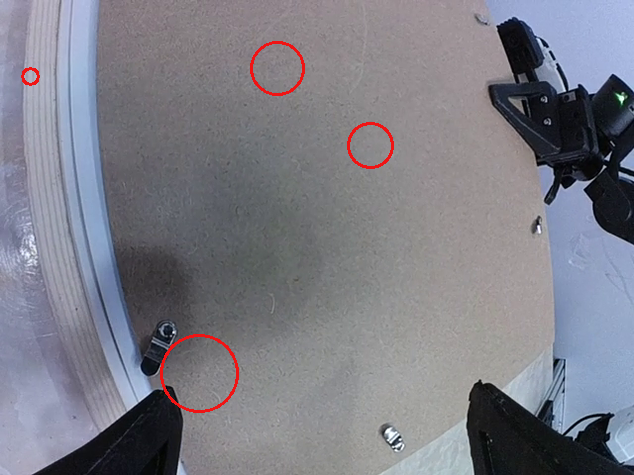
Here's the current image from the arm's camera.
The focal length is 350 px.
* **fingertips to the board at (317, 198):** 10.5 centimetres.
